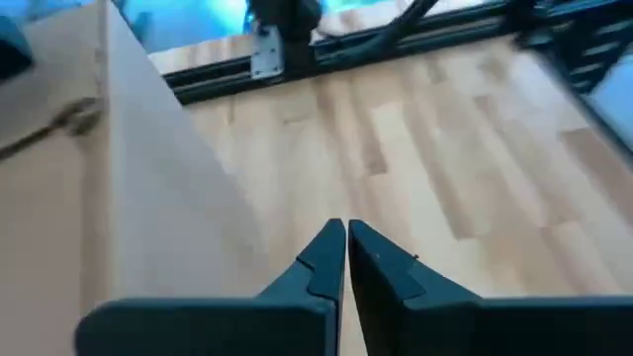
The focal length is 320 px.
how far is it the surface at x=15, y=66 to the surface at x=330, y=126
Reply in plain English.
They're about 15.0 in apart.
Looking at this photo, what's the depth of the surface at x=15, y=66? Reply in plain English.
Depth: 5.7 in.
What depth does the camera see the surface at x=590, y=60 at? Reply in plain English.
Maybe 23.2 in.
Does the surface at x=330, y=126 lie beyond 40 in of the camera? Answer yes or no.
No
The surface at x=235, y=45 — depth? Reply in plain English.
I'd estimate 24.7 in.
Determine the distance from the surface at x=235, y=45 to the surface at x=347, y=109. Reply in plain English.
Close to 11.3 in.
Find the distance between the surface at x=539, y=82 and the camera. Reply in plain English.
Somewhere near 18.4 in.
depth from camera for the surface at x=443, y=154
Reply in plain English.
Maybe 16.9 in.
